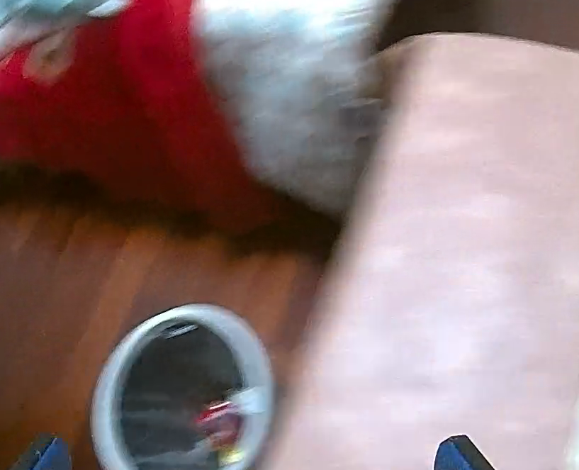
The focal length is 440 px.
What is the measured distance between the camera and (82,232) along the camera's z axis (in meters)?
1.120

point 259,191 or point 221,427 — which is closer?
point 221,427

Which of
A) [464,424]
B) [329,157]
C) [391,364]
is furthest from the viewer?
[329,157]

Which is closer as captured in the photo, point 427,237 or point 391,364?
point 391,364

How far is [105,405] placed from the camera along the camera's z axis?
512 mm

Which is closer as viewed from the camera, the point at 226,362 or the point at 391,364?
the point at 391,364

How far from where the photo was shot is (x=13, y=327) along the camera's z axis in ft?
3.411

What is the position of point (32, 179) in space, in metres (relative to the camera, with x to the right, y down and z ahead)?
(-0.915, -0.236, 1.389)

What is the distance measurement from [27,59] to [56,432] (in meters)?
0.821

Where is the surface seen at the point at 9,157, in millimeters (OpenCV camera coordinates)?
(-767, -252, 1034)

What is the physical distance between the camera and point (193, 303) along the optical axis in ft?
2.874

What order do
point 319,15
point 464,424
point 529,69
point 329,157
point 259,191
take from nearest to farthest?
point 464,424 < point 529,69 < point 319,15 < point 329,157 < point 259,191

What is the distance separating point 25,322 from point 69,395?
1.021 ft

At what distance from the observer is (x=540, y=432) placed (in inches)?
8.32

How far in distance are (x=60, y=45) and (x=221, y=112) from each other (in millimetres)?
352

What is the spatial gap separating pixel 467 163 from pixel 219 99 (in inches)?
15.23

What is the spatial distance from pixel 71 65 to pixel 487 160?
666 mm

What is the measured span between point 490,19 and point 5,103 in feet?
4.142

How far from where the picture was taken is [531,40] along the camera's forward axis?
3.191 feet

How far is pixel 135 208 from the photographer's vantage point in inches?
42.75

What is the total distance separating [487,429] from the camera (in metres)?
0.224

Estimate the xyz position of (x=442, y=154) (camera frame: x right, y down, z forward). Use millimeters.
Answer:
(123, -68, 337)

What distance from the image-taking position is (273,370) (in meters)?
0.745
